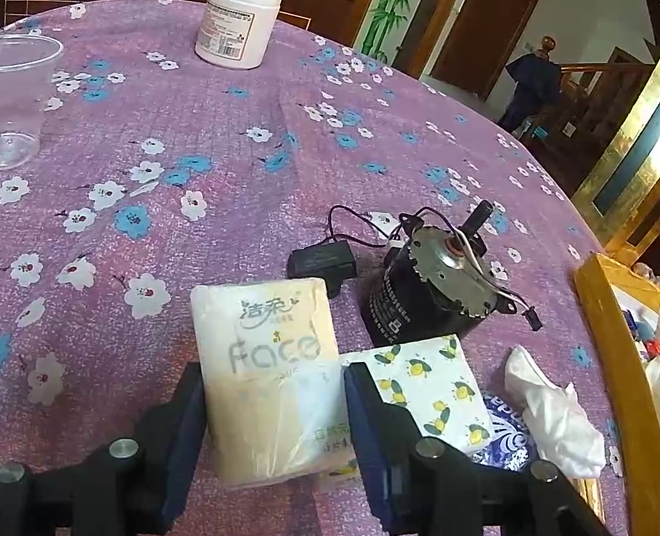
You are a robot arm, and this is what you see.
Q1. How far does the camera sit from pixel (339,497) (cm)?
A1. 14.2 centimeters

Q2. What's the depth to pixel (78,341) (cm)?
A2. 14.0 centimeters

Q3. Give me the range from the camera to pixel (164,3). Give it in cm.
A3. 42.4 centimeters

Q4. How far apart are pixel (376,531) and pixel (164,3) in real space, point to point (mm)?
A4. 614 millimeters

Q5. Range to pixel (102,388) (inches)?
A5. 5.3 inches

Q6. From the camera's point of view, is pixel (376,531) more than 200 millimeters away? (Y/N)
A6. N

